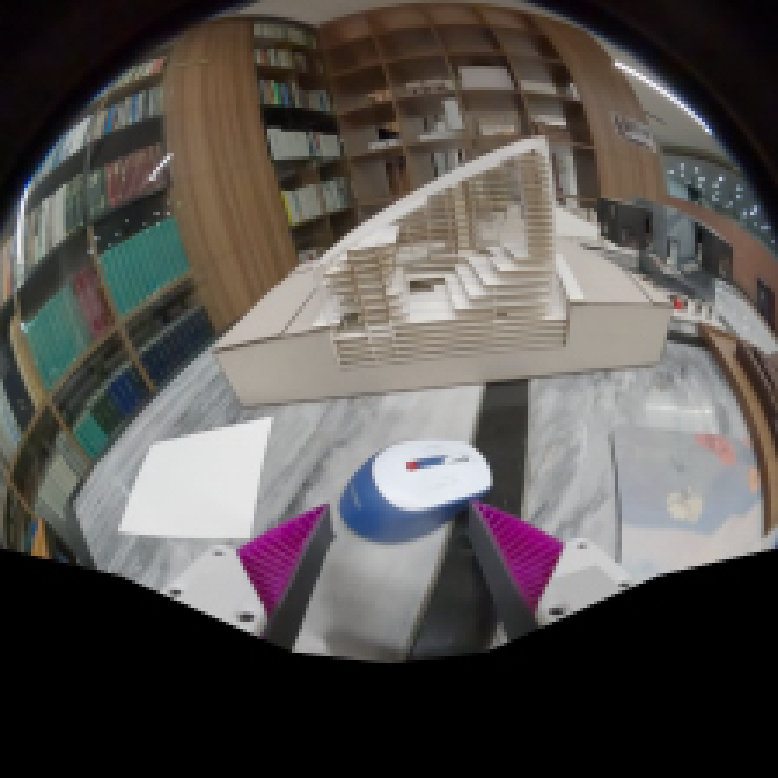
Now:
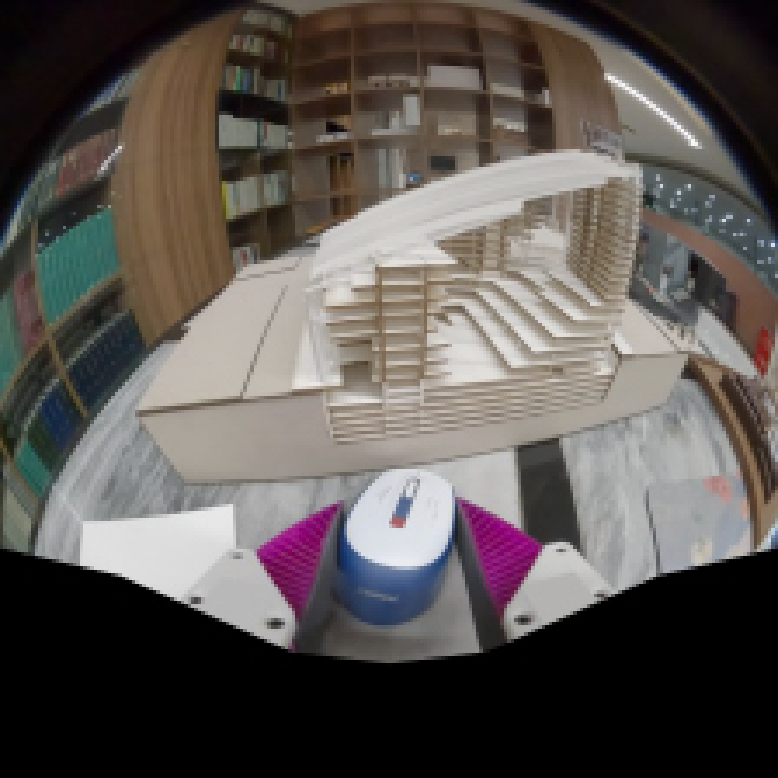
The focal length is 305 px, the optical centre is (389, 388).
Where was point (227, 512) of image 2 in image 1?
[267, 421]
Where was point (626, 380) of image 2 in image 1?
[584, 326]
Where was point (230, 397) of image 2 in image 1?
[274, 335]
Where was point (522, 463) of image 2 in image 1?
[487, 393]
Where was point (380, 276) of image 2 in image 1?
[350, 255]
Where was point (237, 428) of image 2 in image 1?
[279, 358]
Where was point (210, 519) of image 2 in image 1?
[253, 431]
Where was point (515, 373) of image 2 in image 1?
[462, 314]
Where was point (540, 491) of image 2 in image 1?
[496, 414]
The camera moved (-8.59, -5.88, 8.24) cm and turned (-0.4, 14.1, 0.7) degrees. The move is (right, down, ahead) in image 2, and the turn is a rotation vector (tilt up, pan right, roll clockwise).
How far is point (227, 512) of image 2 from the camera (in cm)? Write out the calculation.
In image 1: (267, 421)
Lens distortion: too large to triangulate
Depth ≈ 19.7 cm
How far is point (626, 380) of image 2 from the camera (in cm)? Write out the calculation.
In image 1: (584, 326)
Lens distortion: too large to triangulate
Depth ≈ 21.5 cm
